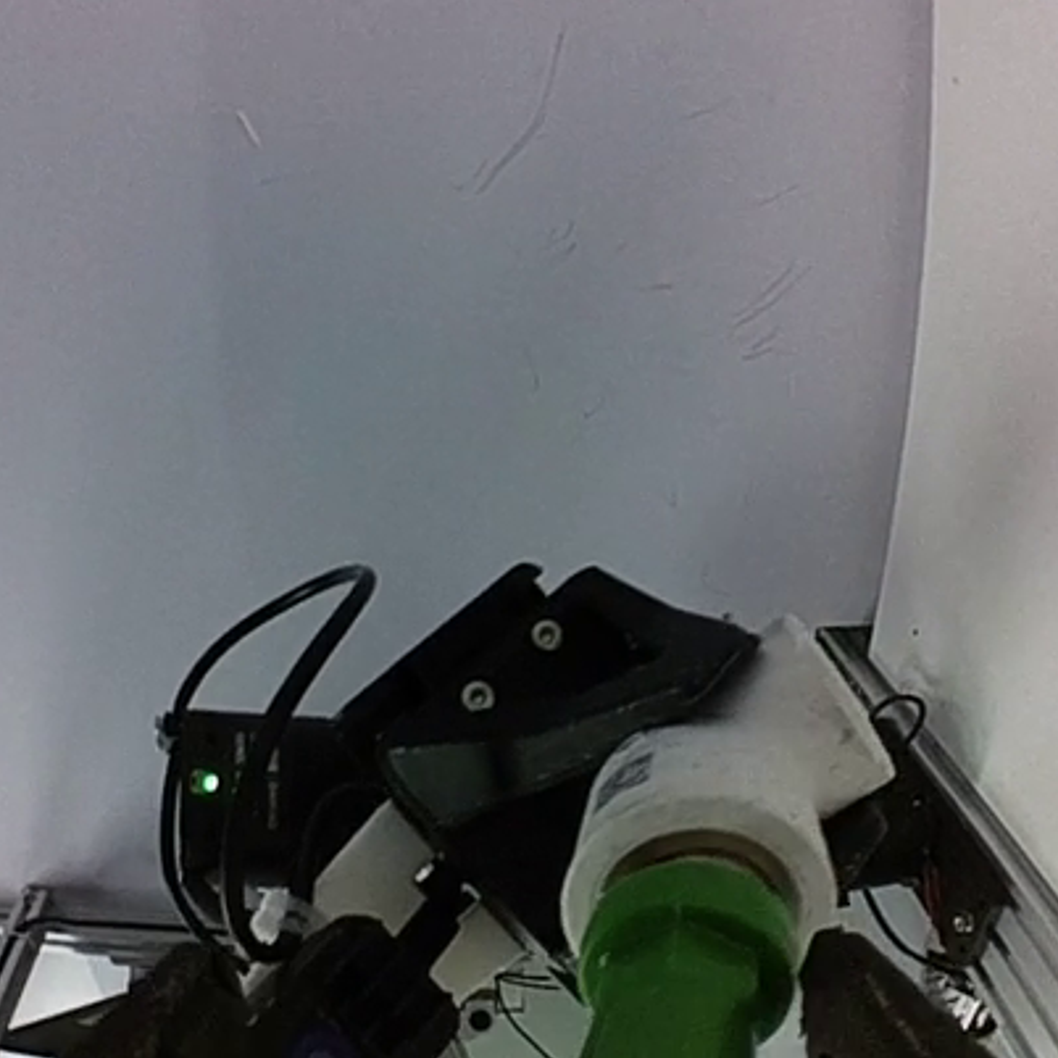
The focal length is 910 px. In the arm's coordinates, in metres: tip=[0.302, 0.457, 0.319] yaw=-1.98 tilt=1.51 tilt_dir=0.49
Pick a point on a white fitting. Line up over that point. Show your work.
White fitting: at (782, 756)
Spot straight below the gripper: (664, 982)
Offset right in the picture: about -0.027 m (measured parallel to the ground, though from here the point appears right of the landing spot)
Offset up in the picture: about 0.024 m
Picture right, in the arm's axes = (cos(yaw), sin(yaw)) = (cos(-1.98), sin(-1.98)) = (-0.398, -0.917)
Picture up, in the arm's axes = (-sin(yaw), cos(yaw)) = (0.917, -0.398)
Move = offset right * picture right + offset up * picture up = -0.027 * (-0.398, -0.917) + 0.024 * (0.917, -0.398) = (0.033, 0.015) m
New position = tip + move = (0.302, 0.457) + (0.033, 0.015) = (0.335, 0.472) m
Length of the move = sqrt(0.033^2 + 0.015^2) = 0.036 m
Lined up to begin with (within 0.02 m)? 0.036 >= 0.02, so no
